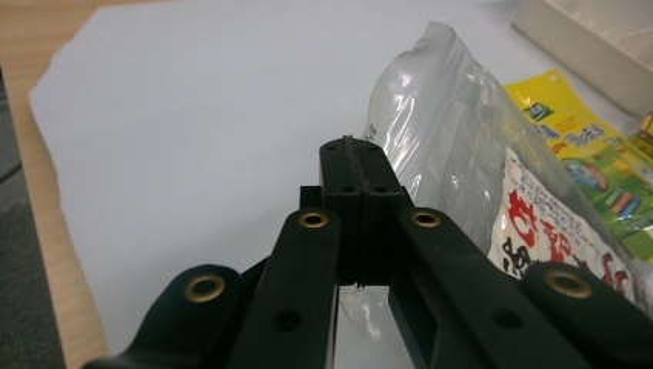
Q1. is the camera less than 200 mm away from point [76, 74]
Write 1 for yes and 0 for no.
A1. 0

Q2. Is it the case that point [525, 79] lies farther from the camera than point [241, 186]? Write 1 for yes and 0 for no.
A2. 1

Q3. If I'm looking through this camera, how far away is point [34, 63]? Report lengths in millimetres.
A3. 260

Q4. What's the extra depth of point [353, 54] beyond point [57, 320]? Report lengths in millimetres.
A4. 183

